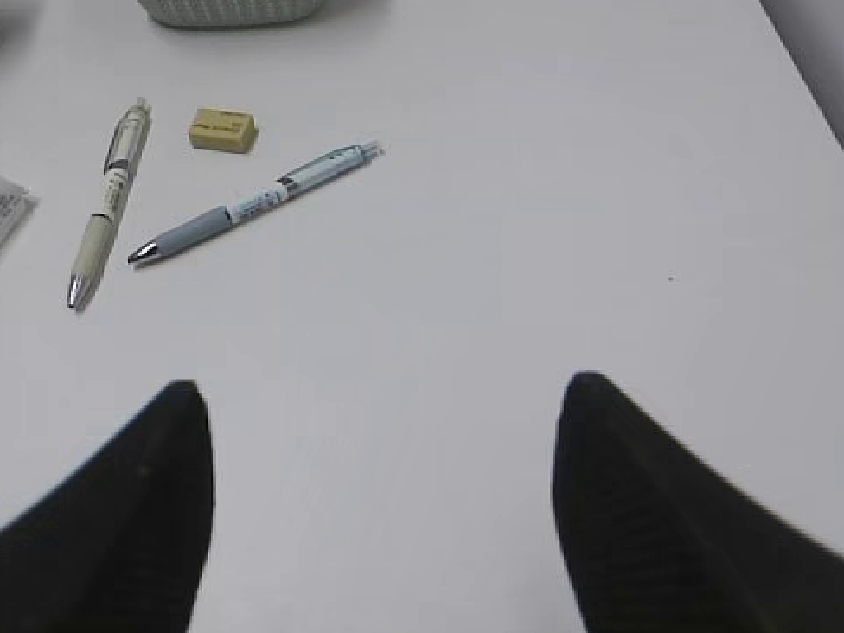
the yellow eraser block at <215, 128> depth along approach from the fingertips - 355 mm.
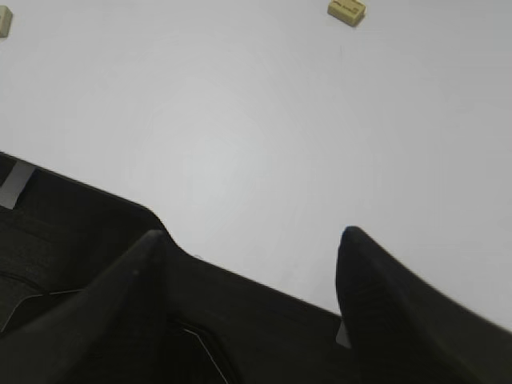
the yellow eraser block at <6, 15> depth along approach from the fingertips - 340 mm.
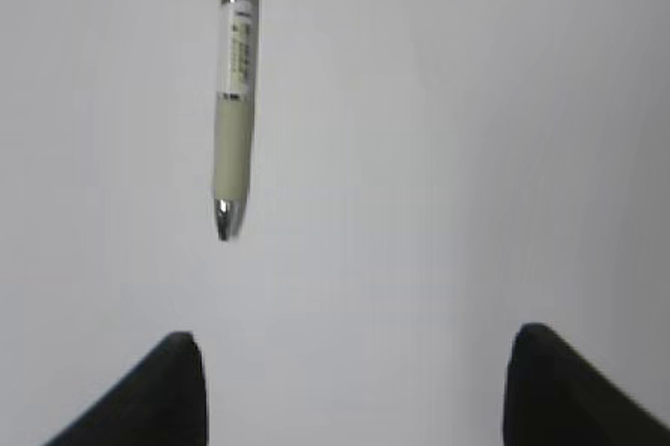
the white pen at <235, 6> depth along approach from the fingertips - 175 mm.
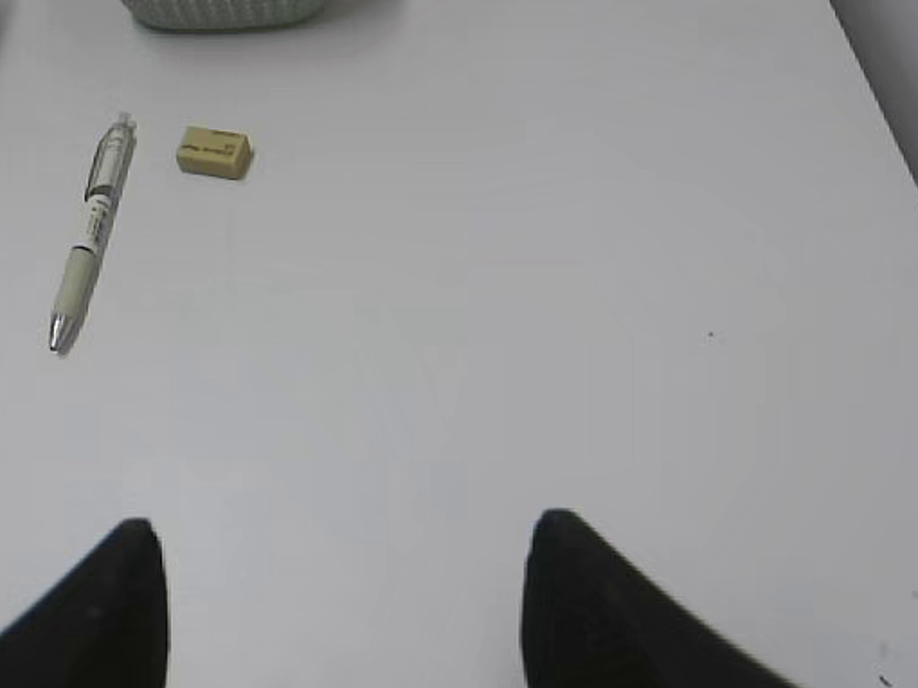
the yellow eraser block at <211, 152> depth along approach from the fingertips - 344 mm.
